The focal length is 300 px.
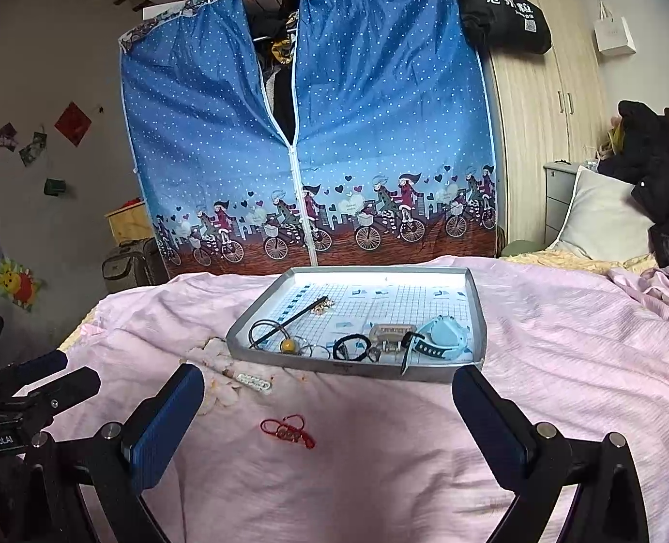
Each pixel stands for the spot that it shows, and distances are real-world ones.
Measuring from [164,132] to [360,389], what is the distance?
1.282 meters

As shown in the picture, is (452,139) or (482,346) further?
(452,139)

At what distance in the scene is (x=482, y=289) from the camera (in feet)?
1.593

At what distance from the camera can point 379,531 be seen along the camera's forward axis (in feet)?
0.541

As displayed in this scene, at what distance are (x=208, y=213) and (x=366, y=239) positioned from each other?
25.95 inches

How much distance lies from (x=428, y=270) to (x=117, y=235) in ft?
5.674

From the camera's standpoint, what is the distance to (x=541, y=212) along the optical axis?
3.517 feet

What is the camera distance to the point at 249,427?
293mm

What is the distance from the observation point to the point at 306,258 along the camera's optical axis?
1.198m

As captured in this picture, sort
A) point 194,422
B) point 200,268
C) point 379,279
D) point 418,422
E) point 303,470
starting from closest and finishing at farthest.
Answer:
1. point 303,470
2. point 418,422
3. point 194,422
4. point 379,279
5. point 200,268

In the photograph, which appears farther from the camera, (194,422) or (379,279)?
(379,279)

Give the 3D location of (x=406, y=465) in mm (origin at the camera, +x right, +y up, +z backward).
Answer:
(67, -176, -224)

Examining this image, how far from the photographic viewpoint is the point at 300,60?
88.0 centimetres

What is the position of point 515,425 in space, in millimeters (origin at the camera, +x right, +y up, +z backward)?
(51, -42, -63)

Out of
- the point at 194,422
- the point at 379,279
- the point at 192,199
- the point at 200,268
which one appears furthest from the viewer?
the point at 200,268

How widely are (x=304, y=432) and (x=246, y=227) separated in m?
1.002

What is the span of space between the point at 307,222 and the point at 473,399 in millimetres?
1074

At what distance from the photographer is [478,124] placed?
0.943 m

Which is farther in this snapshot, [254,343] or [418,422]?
[254,343]

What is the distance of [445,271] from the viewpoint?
51.0 centimetres

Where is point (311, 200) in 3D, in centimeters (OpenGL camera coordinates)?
(-8.3, 26.5, -108.3)

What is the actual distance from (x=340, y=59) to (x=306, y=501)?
3.952 feet

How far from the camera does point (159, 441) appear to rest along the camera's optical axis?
6.3 centimetres
